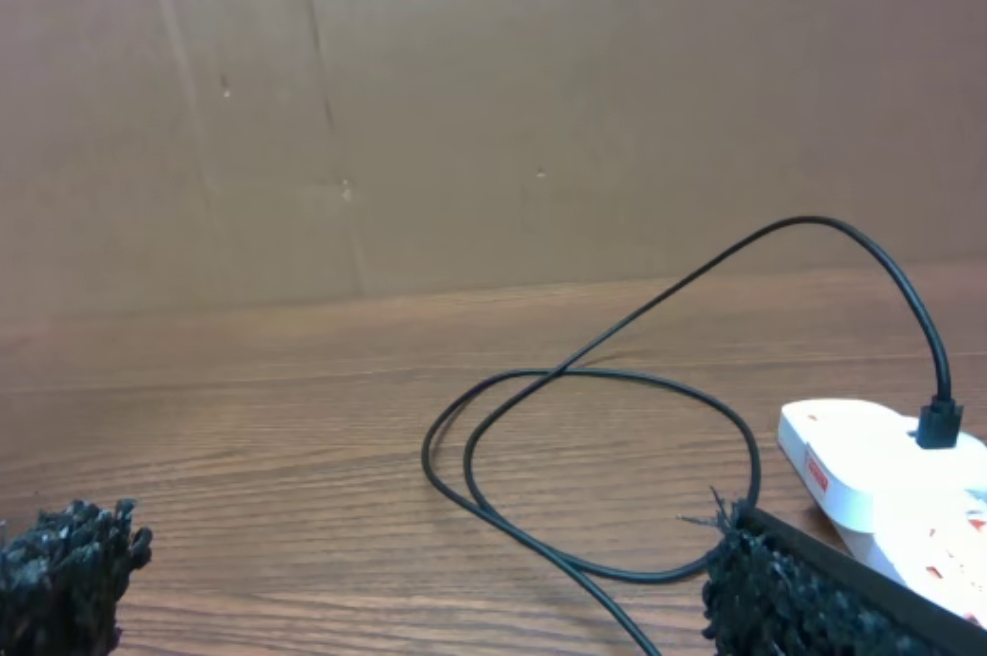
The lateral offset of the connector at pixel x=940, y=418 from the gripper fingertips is 23.8cm right.
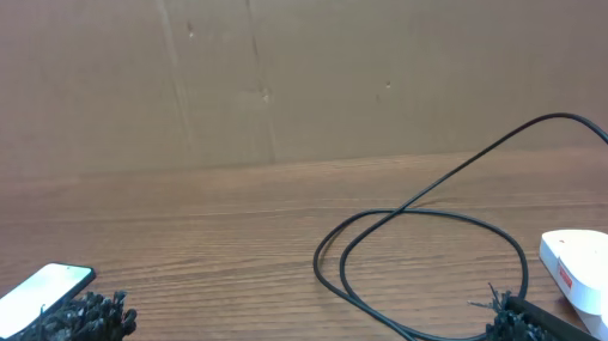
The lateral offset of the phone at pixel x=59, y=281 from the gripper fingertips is 27.0cm left.
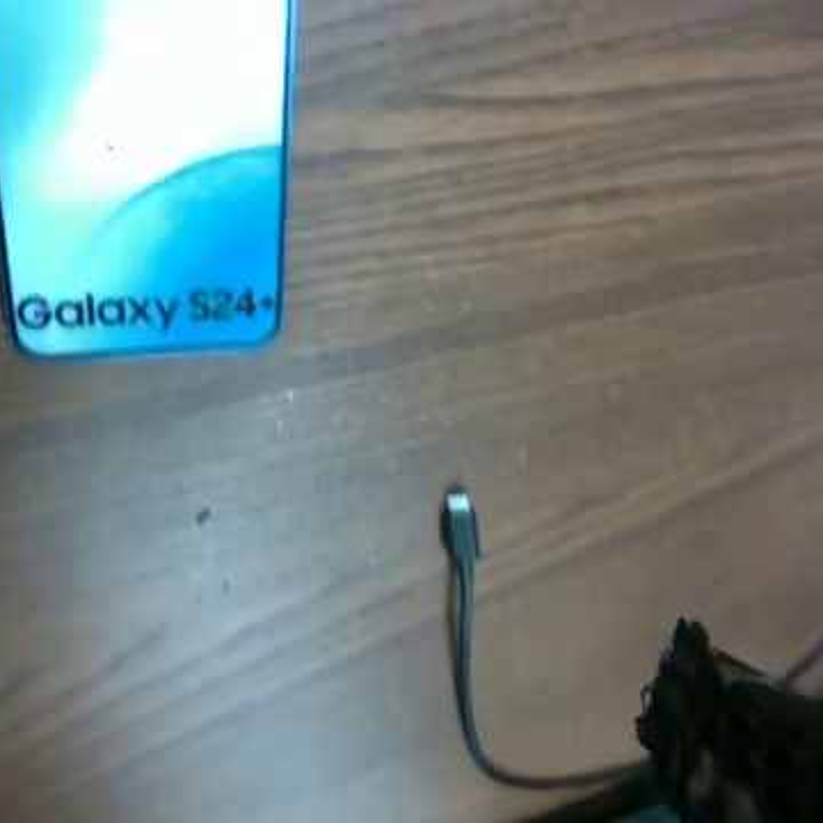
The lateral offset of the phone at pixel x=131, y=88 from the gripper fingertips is 4.3cm left.
